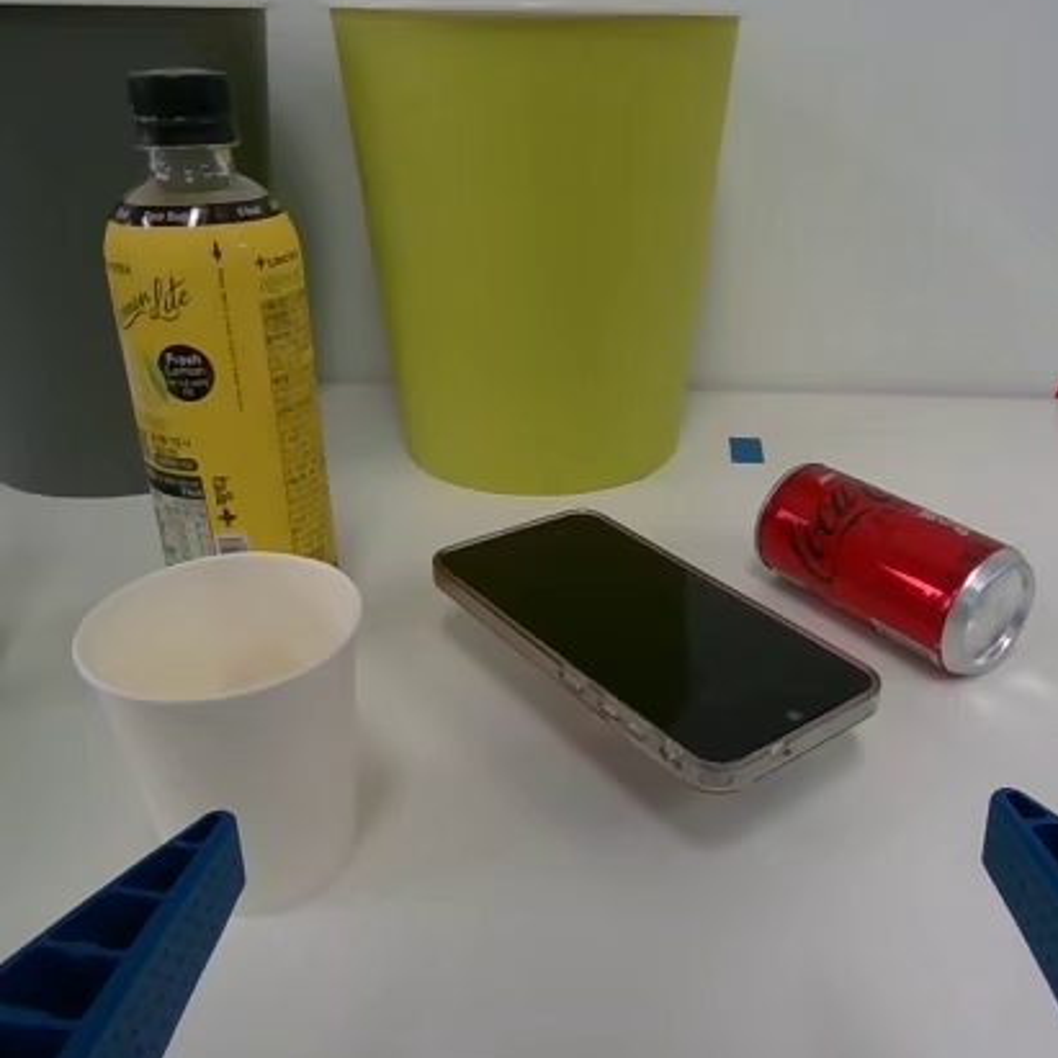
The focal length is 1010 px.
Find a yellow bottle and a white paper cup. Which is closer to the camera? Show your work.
Yellow bottle: pixel (212, 315), depth: about 32.6 cm
White paper cup: pixel (194, 670), depth: about 28.9 cm
Compare the depths: 28.9 < 32.6
Closer to the camera: white paper cup
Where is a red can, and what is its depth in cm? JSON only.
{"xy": [951, 595], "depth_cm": 36.6}
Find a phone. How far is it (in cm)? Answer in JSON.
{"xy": [696, 675], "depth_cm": 32.2}
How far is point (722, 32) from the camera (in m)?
0.456
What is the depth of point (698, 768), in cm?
28.5
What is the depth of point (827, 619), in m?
0.427
